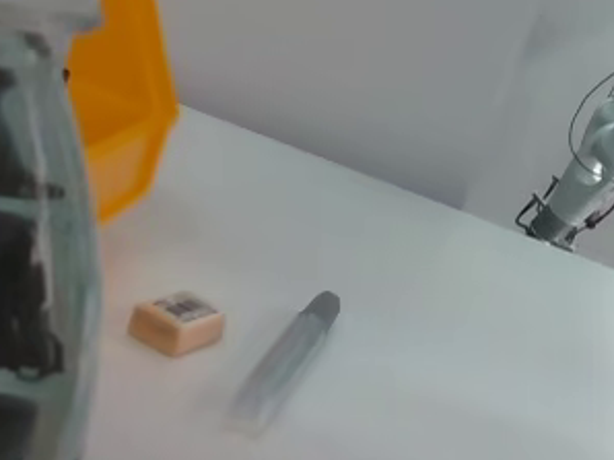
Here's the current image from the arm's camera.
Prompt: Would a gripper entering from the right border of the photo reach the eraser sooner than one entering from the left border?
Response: No

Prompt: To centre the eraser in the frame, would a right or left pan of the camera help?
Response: Left

